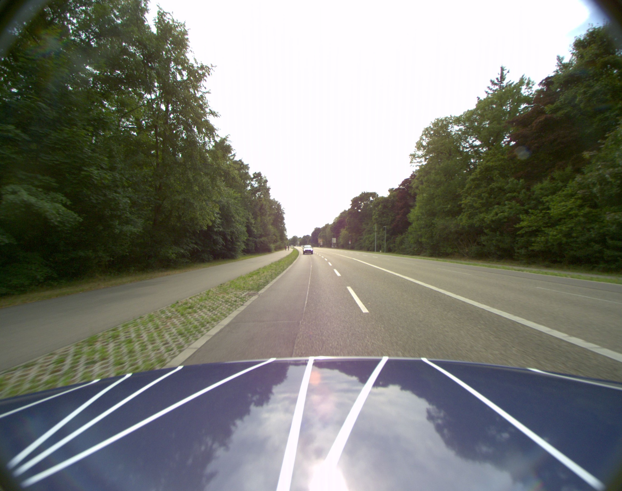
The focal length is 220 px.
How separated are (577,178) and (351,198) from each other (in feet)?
198

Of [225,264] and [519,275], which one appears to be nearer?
[519,275]

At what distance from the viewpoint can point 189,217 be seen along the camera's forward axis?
1424 cm

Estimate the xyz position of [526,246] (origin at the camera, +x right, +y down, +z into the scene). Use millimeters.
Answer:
(16448, -85, 16774)

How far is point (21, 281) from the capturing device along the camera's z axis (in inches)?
271

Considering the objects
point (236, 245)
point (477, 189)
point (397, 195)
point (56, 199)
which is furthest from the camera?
point (397, 195)

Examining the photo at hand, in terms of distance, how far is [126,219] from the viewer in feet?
31.2

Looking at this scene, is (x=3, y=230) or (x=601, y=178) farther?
(x=601, y=178)

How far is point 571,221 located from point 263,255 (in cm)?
3264

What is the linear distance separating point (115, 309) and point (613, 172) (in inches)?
807

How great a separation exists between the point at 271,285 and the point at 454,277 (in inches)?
325

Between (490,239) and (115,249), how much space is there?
84.2 feet

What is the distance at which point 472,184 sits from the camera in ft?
65.9

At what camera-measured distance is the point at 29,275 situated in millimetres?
7140

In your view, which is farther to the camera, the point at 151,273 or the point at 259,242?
the point at 259,242

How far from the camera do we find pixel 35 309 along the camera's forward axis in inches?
228

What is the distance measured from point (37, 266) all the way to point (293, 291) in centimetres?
880

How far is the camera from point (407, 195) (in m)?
40.8

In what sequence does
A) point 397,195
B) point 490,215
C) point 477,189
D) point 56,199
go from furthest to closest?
point 397,195 → point 477,189 → point 490,215 → point 56,199

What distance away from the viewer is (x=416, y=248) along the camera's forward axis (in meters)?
32.1

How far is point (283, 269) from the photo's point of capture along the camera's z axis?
15.3 m

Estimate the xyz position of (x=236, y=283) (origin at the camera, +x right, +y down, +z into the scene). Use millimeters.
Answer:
(-3345, 1579, 9693)

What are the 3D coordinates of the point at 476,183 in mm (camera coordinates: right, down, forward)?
(15018, -5879, 19905)
